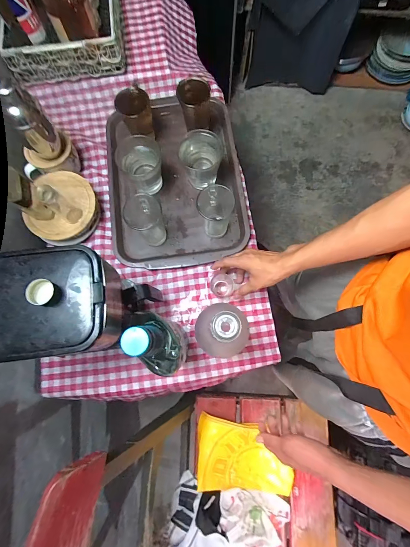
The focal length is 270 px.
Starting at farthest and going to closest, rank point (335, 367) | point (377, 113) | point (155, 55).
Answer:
point (377, 113) → point (155, 55) → point (335, 367)

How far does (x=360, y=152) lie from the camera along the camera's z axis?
1362mm

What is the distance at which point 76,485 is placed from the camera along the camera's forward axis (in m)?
0.359

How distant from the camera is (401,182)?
4.399ft

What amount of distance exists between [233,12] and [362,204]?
102.0 centimetres

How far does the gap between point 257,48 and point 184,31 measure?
777 millimetres

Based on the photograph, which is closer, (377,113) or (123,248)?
(123,248)

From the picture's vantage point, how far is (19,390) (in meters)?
0.493

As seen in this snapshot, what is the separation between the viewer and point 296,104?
1469mm

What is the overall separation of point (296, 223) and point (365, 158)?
50.5cm

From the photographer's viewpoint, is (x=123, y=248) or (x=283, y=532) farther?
(x=283, y=532)

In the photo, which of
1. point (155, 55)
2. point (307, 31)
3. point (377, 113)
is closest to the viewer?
point (155, 55)

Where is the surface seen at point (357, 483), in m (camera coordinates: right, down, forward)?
(0.201, 0.277, 0.352)

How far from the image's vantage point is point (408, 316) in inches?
11.13

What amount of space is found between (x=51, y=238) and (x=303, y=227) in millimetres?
1110

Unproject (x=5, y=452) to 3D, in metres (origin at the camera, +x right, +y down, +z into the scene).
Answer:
(-0.342, 0.307, 0.457)

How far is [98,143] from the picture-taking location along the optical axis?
2.132 feet

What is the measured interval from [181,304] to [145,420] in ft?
2.389

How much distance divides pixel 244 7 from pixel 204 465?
66.09 inches

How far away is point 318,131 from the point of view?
1412 millimetres

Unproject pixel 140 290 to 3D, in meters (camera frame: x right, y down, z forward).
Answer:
(-0.108, 0.028, 0.448)

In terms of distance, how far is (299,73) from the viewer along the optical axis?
4.657 ft
